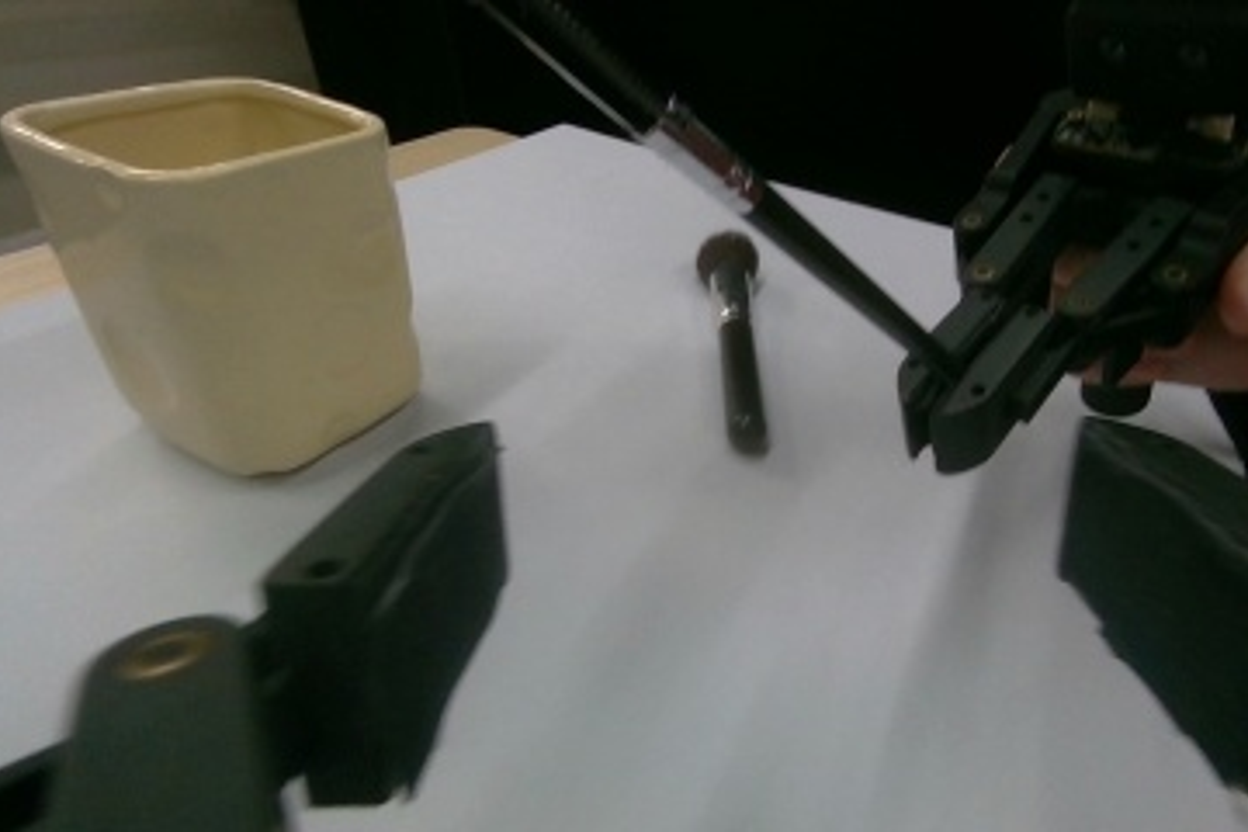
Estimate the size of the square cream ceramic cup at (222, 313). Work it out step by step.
Real size ≈ 13.3 cm
Edge pixels: (185, 82), (248, 472)
Apparent size = sqrt((248 - 185)^2 + (472 - 82)^2) = 395 px
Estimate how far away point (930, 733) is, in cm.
20.8
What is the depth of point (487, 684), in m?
0.206
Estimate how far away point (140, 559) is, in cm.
22.6
